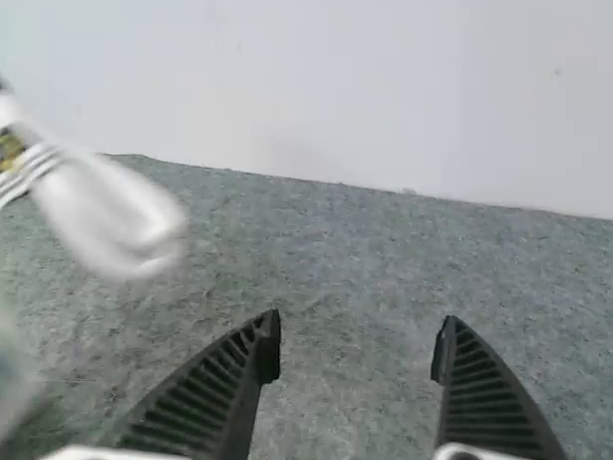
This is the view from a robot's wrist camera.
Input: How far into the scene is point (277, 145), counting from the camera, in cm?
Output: Estimated at 44.6 centimeters.
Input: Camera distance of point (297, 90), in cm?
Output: Estimated at 40.9 centimeters.
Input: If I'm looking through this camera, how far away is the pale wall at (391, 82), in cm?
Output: Around 38.1 centimeters.
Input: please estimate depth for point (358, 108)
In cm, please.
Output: It's about 40.3 centimeters away.
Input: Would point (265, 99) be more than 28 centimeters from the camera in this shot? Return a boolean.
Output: true
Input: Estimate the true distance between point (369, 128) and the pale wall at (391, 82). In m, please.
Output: I get 0.046 meters.
